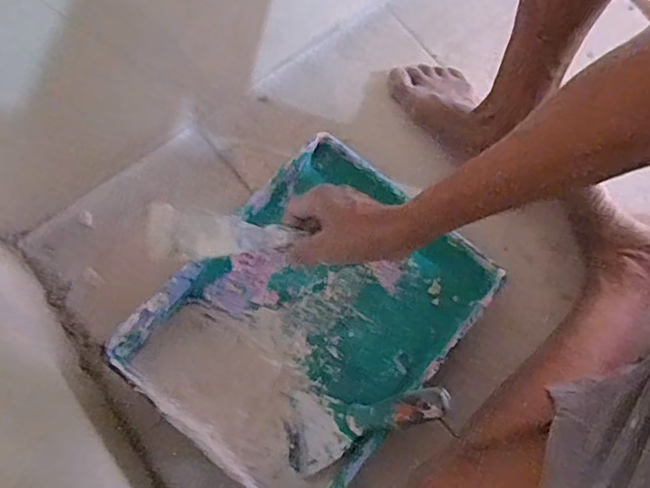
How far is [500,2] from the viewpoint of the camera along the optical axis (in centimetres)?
75.0

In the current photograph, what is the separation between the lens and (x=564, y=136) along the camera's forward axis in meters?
0.361

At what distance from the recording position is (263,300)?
617 millimetres

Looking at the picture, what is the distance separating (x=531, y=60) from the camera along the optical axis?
525 millimetres

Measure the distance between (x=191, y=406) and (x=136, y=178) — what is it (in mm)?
282

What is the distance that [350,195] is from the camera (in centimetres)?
46.7

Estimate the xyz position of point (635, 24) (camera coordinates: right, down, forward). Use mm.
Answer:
(406, -285, 731)

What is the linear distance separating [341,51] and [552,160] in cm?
41.9

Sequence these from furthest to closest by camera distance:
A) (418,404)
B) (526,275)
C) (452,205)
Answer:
(526,275) → (418,404) → (452,205)

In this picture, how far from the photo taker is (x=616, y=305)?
0.544 metres

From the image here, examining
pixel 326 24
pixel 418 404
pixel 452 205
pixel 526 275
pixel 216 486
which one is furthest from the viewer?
pixel 326 24

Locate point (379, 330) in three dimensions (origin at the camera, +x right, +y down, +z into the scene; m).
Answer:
(0.061, 0.098, 0.601)

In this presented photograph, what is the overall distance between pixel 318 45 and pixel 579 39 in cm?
33.1

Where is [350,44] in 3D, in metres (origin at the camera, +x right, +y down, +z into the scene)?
(0.034, -0.252, 0.723)

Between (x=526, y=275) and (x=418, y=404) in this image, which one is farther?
(x=526, y=275)

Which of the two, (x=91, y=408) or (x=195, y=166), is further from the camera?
(x=195, y=166)

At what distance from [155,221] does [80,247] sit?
212mm

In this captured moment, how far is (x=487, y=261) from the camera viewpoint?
0.603m

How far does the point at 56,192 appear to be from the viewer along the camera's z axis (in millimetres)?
648

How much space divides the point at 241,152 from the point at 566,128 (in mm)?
427

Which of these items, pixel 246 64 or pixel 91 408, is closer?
pixel 91 408

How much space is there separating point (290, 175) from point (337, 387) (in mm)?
249

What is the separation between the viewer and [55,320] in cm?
62.8
